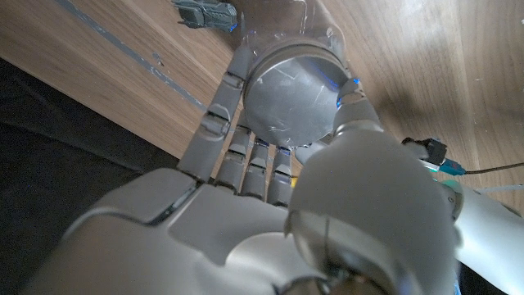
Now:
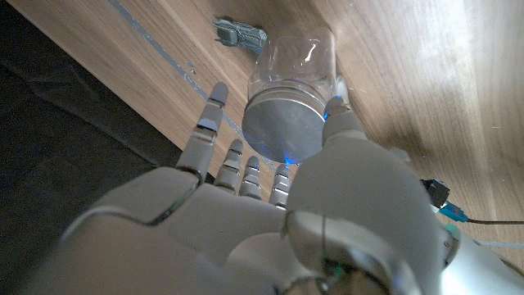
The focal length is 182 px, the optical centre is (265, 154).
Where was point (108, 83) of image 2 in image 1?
[66, 91]
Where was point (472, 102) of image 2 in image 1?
[457, 56]
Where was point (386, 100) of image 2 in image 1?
[372, 66]
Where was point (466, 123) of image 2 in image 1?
[451, 79]
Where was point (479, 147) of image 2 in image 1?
[463, 102]
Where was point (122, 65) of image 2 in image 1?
[77, 67]
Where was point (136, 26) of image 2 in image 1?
[82, 18]
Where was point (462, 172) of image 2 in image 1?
[447, 128]
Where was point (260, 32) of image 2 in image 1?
[229, 7]
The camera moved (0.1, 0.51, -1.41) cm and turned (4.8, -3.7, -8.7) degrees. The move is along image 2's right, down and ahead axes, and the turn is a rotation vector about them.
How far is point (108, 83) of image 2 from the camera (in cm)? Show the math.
Same point in image 1: (66, 91)
Lens distortion: small, but non-square pixels can throw off triangulation
Estimated depth: about 44.5 cm
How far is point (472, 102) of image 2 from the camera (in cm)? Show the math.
Same point in image 1: (457, 56)
Lens distortion: small, but non-square pixels can throw off triangulation
Estimated depth: about 21.5 cm
